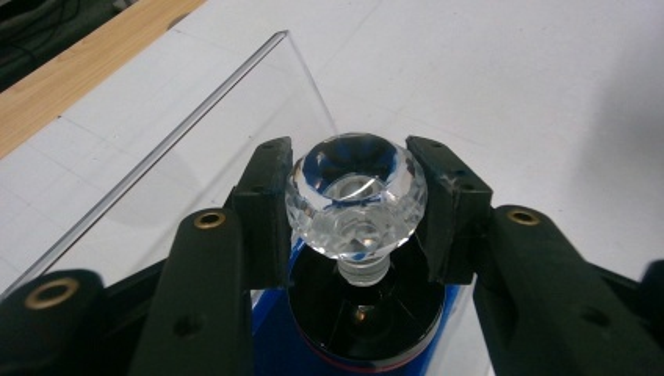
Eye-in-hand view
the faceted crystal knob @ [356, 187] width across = 3.7 centimetres.
